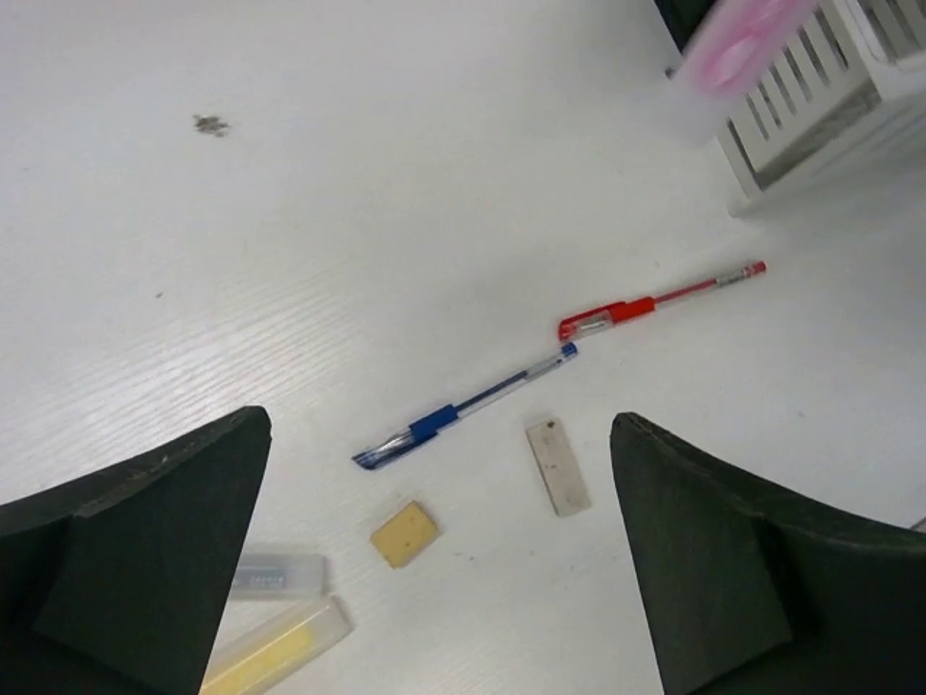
Question: Relative to where the red pen at (583, 325) is in the frame, is the yellow marker at (258, 659) up or down?
Answer: down

Question: Horizontal position check: is the blue pen at (423, 430) right or left of the red pen at (583, 325) in the image?
Answer: left

Question: Which way do you shift the gripper sideways to narrow the gap between it and the yellow marker at (258, 659)?
Answer: left

